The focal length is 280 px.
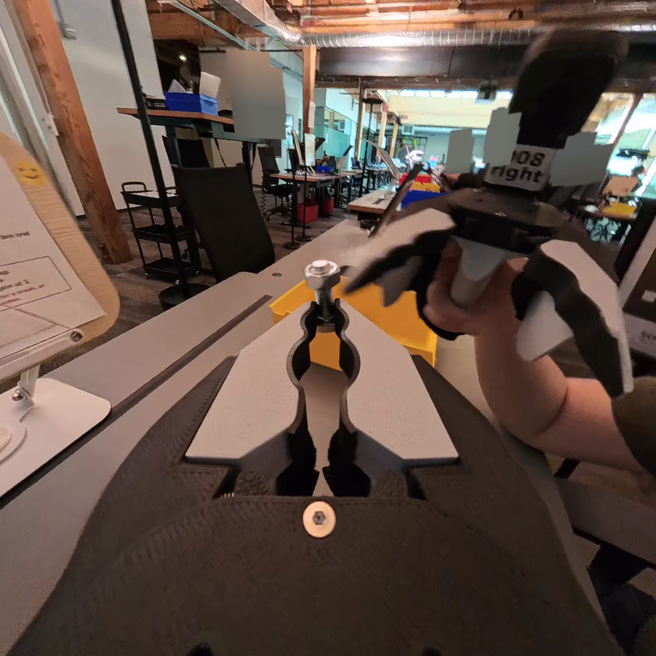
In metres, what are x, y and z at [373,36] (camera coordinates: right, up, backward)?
(0.751, 4.766, -4.498)

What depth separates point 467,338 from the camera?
2.085 ft

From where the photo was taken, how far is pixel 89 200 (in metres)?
2.336

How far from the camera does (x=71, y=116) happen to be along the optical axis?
2.063m

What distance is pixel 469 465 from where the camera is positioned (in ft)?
0.205

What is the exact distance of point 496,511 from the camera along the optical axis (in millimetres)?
54

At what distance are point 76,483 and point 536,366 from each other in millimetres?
530

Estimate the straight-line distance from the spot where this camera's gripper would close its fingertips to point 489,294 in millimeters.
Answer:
147

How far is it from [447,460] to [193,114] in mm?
2470

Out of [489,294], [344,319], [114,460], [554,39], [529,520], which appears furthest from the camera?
[114,460]

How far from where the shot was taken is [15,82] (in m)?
2.920

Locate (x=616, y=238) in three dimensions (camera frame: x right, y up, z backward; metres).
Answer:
(3.708, 1.154, -3.541)

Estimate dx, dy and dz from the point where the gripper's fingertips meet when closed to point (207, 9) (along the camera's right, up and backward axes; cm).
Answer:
(-196.4, 518.7, -433.6)

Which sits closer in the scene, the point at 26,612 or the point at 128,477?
the point at 128,477

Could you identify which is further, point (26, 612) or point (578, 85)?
point (26, 612)

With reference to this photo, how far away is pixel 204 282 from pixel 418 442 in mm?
2740

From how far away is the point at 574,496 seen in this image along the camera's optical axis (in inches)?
17.47

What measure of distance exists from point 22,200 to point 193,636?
1.419 ft

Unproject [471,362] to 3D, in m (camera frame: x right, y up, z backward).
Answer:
(0.290, -0.070, -0.557)

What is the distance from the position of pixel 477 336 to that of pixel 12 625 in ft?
1.572

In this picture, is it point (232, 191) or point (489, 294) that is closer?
point (489, 294)

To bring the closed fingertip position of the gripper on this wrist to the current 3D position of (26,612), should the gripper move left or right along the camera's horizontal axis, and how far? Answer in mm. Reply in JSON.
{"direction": "left", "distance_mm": 243}

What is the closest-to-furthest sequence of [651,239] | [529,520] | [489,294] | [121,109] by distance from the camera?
1. [529,520]
2. [489,294]
3. [651,239]
4. [121,109]

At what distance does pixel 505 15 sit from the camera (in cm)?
390.6

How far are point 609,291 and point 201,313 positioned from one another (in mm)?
670

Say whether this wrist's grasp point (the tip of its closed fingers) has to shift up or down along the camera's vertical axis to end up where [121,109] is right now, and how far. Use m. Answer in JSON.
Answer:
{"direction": "up", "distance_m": 1.576}

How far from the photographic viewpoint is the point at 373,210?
1834mm
